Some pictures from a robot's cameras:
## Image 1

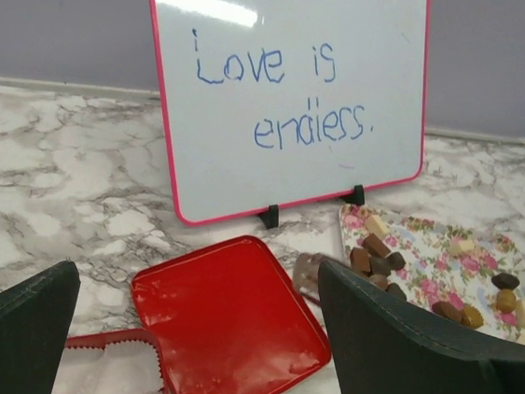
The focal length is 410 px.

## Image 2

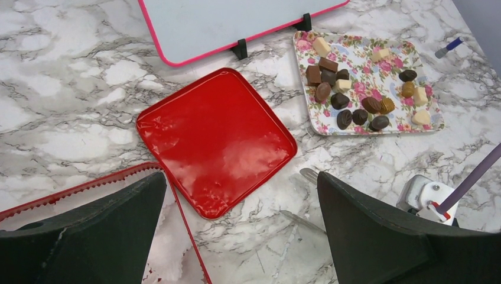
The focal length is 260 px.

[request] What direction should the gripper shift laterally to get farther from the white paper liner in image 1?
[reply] right
